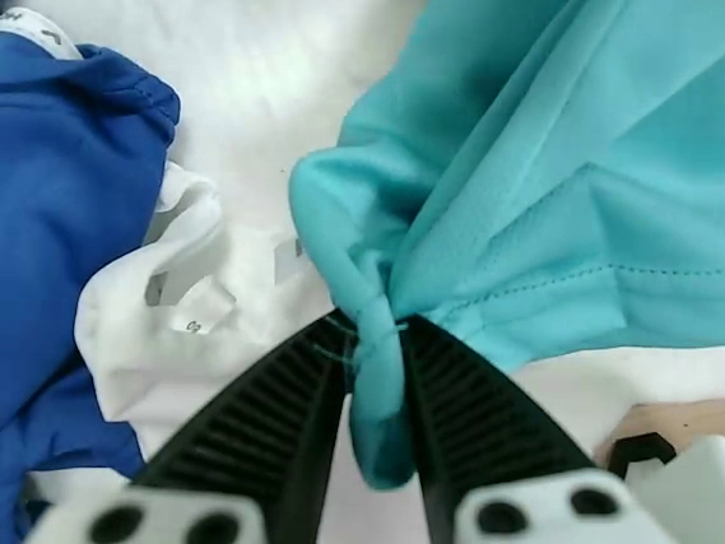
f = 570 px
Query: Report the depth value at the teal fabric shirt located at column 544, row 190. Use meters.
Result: It's about 0.137 meters away.
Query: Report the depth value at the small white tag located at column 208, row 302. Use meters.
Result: It's about 0.172 meters away.
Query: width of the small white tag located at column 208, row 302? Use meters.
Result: Maybe 0.017 meters.
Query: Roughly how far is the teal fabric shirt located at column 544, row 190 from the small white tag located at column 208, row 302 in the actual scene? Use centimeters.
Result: Around 10.3 centimeters.
